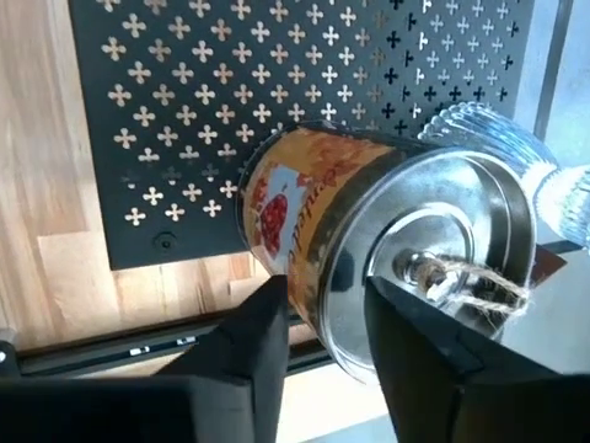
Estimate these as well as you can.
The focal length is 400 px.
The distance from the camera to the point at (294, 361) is 36.7cm.
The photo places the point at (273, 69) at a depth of 15.7cm.
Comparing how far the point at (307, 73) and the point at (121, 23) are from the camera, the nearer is the point at (121, 23).
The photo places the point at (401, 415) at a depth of 8.1cm.
